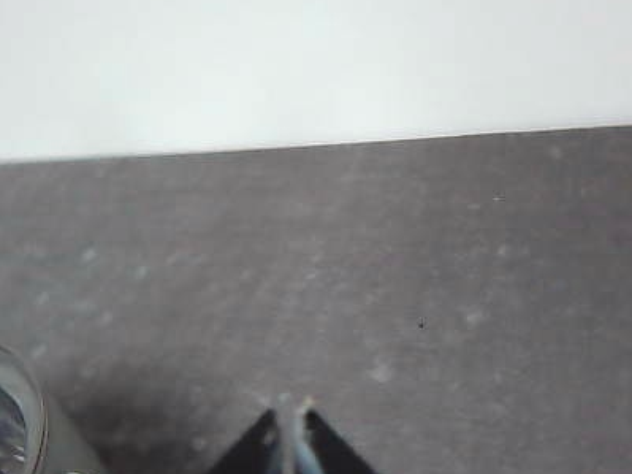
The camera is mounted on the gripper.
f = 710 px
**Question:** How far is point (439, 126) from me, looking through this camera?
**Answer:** I'd estimate 791 mm.

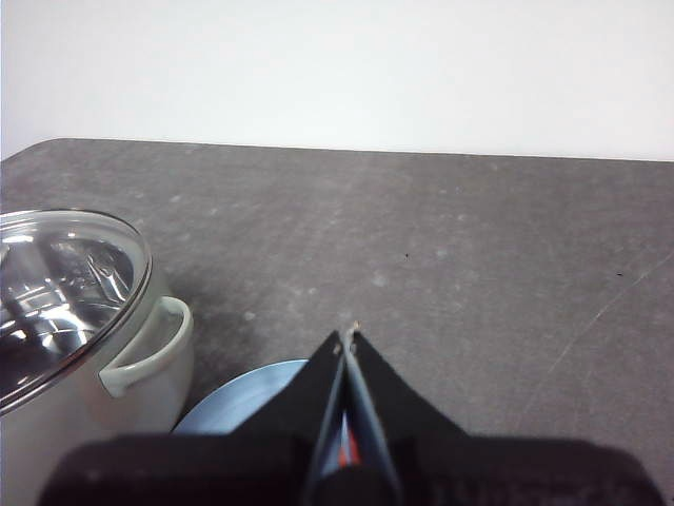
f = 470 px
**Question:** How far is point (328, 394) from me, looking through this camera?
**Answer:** I'd estimate 92 mm.

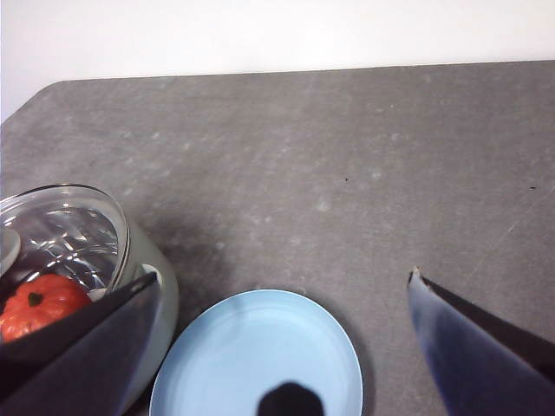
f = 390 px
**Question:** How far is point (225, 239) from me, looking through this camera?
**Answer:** I'd estimate 517 mm.

